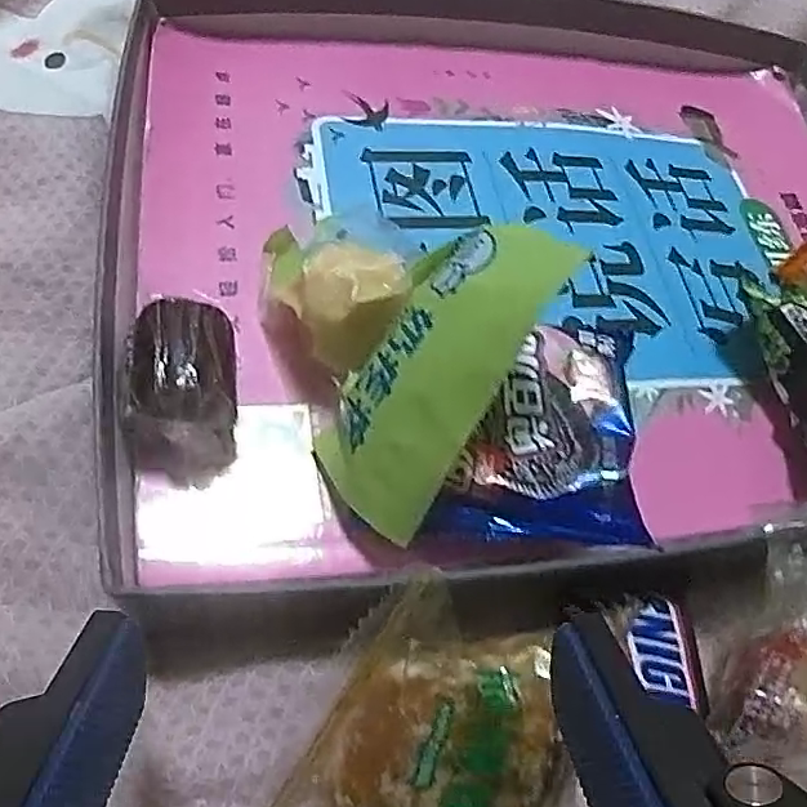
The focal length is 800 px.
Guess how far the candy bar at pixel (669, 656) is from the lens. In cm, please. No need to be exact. 17 cm.
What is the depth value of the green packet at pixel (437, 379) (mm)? Close to 172 mm.
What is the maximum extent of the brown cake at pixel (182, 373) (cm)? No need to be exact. Looks like 5 cm.
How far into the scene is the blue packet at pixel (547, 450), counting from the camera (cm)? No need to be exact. It's 18 cm away.
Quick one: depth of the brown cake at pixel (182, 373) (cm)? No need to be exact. It's roughly 18 cm from the lens.
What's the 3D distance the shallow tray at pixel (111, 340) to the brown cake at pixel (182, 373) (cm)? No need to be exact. The distance is about 2 cm.
